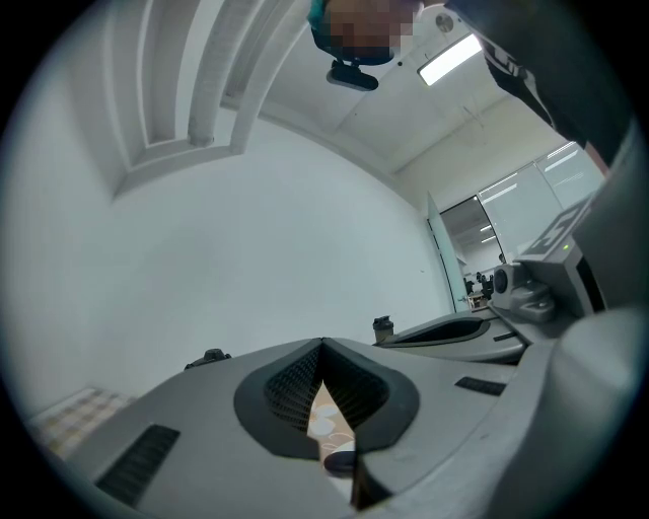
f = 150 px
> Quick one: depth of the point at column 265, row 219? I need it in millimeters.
688 mm
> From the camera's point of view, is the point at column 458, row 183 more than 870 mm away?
yes
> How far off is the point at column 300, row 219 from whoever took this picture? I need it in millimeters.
816 mm
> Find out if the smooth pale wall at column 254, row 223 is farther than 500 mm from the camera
yes
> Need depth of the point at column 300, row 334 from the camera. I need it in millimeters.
606 mm
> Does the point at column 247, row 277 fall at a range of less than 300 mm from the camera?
no
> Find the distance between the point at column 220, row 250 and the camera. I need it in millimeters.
529 mm
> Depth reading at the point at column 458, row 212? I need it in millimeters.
2310 mm
